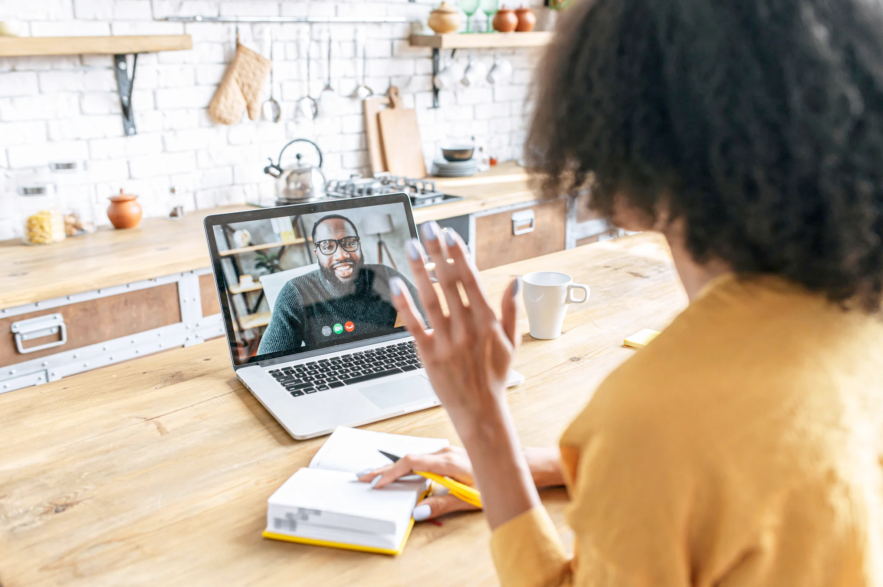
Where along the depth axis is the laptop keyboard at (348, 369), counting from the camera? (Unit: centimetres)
172.8 cm
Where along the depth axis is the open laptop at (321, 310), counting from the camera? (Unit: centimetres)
178.9 cm
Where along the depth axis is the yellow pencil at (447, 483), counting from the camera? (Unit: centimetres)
135.8 cm
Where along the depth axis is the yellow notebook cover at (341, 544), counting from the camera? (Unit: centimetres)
128.2 cm
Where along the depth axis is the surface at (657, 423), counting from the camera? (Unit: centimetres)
99.4 cm
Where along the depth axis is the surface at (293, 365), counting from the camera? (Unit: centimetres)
174.5 cm
